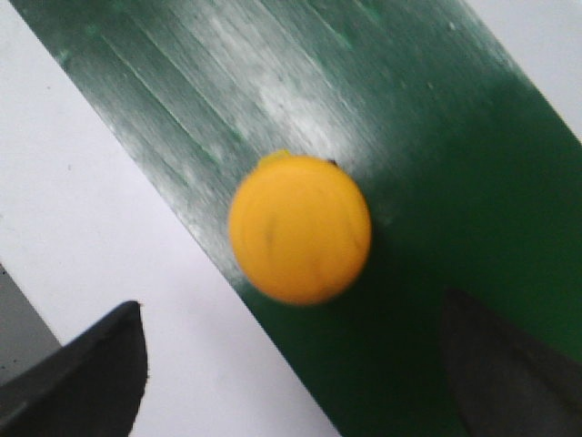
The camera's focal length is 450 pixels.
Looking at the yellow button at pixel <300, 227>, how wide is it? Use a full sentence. From the image, the width of the yellow button at pixel <300, 227> is estimated at 0.035 meters.
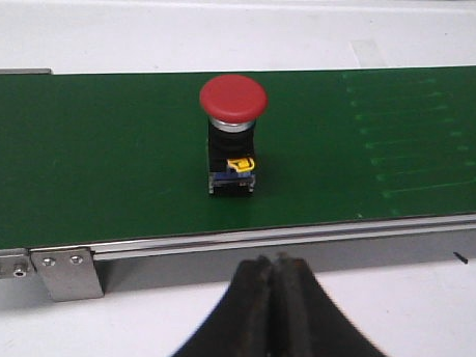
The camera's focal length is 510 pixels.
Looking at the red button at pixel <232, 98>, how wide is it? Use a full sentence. From the image, the width of the red button at pixel <232, 98> is estimated at 0.039 meters.
